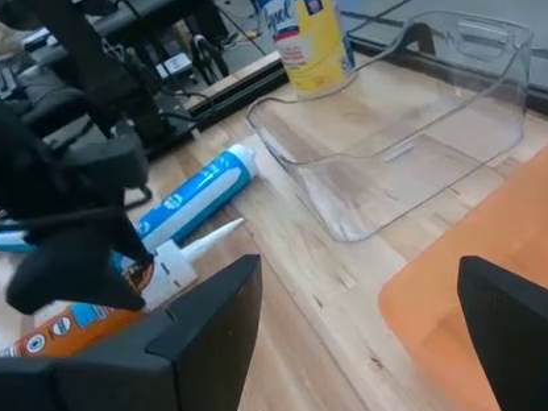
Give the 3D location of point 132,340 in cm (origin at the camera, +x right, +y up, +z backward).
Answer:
(-2.1, -2.0, -6.6)

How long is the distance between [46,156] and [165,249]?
13.8 centimetres

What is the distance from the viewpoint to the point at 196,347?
67 millimetres

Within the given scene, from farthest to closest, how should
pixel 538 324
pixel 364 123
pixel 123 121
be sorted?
pixel 123 121 > pixel 364 123 > pixel 538 324

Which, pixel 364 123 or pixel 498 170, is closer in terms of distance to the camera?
pixel 498 170

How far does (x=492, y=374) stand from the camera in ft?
0.28

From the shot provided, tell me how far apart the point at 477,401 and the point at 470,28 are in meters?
0.39

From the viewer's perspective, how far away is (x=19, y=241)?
1.982ft

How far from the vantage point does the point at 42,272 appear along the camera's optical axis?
0.30 meters

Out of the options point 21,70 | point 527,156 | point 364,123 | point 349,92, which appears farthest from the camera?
point 21,70

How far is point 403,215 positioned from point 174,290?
0.769ft

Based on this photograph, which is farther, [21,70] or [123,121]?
[21,70]

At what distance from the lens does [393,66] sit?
631mm

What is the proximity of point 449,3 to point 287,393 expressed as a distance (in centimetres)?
336.3

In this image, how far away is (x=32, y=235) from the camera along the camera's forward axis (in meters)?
0.32

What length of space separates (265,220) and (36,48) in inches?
36.52

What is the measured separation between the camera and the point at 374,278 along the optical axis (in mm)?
356

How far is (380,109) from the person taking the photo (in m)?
0.55

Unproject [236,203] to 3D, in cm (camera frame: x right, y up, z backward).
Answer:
(-4.3, 0.2, -52.3)

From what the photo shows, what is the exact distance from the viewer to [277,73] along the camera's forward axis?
0.74 meters

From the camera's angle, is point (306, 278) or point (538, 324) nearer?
point (538, 324)

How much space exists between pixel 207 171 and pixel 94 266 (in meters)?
0.21

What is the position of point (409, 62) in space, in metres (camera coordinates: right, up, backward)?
(0.199, 0.210, -0.607)
